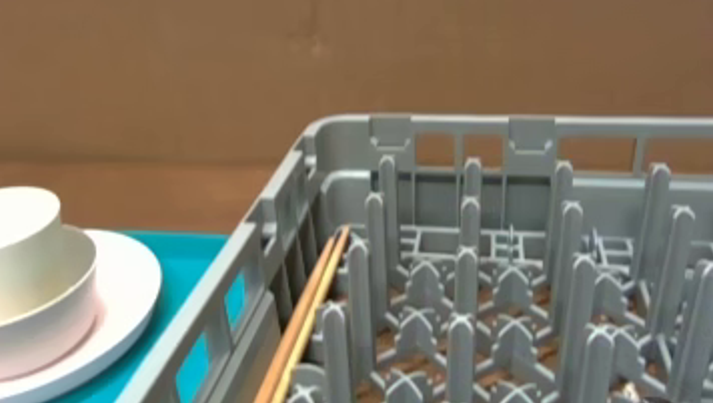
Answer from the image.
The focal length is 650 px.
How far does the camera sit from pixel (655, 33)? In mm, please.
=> 546
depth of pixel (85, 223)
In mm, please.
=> 561
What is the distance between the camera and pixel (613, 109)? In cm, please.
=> 58.0
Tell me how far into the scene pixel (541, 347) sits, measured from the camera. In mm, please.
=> 374
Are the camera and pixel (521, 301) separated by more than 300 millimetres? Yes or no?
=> Yes.
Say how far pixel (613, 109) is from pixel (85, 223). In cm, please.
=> 47.5
